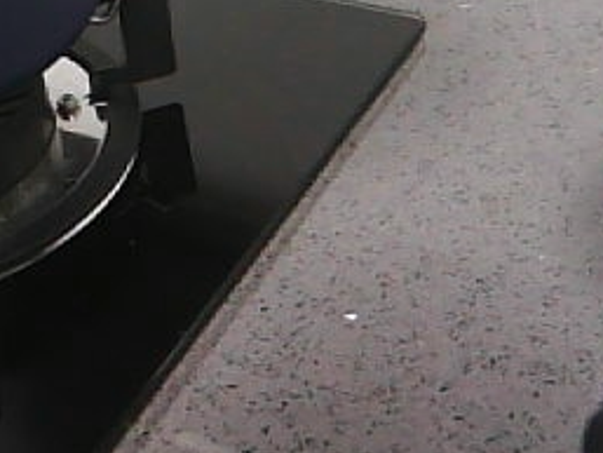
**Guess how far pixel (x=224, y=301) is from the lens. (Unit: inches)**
15.7in or so.

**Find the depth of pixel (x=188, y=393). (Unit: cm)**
Roughly 36.9cm.

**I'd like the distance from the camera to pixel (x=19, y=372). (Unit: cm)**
Estimated at 37.1cm.

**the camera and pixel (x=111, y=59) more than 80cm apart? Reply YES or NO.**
NO

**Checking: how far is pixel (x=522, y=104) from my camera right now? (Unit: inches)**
Pixel (x=522, y=104) sits about 18.8in away.

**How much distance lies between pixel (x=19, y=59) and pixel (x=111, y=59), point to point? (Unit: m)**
Around 0.106m, point to point.

